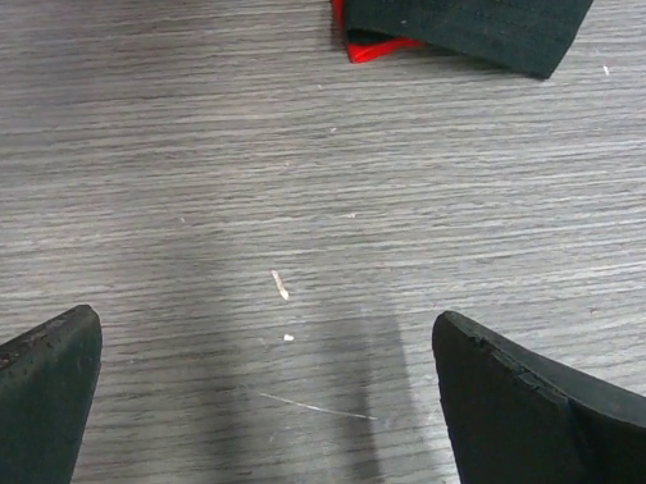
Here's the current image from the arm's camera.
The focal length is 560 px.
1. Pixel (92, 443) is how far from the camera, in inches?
About 6.3 inches.
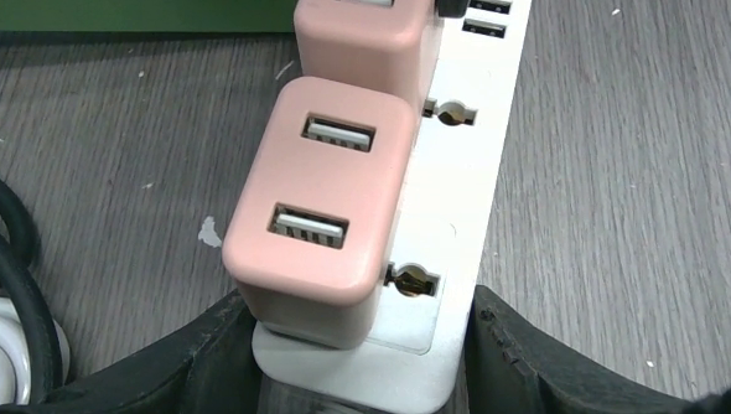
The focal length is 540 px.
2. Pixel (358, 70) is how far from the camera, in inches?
About 4.2 inches.
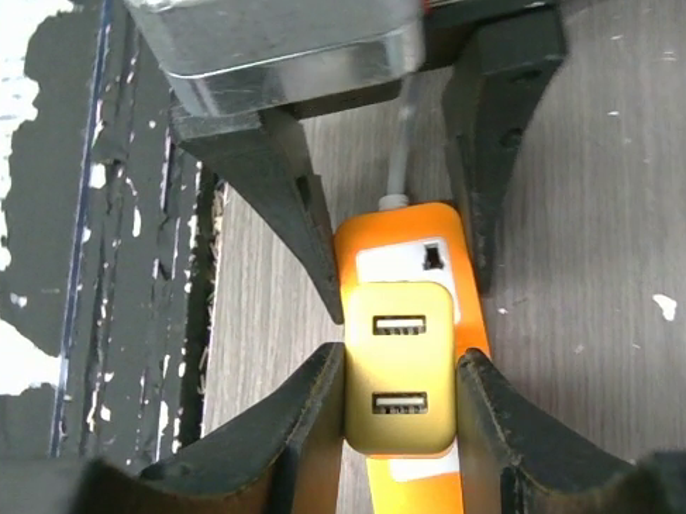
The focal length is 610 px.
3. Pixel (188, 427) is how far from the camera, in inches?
About 10.7 inches.
